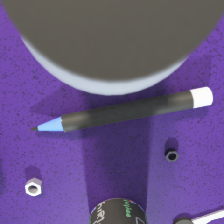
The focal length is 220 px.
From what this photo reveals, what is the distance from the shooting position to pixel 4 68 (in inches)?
6.28

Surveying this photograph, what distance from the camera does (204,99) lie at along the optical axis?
156 mm

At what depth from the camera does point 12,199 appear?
203 millimetres

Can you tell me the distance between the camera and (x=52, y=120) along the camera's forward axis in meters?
0.167

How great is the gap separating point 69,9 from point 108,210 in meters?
0.186

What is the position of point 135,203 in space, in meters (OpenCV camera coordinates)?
(0.021, 0.081, 0.199)

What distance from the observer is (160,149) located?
18.6 cm

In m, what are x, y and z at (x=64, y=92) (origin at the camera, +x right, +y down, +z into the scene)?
(-0.035, -0.015, 0.167)

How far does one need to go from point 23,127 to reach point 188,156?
0.452 feet

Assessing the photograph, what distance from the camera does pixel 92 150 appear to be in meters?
0.185

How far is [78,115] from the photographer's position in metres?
0.162

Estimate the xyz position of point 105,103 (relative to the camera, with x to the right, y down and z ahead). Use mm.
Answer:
(-5, -6, 171)

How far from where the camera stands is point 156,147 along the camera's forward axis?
7.29 inches

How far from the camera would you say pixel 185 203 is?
8.17 inches
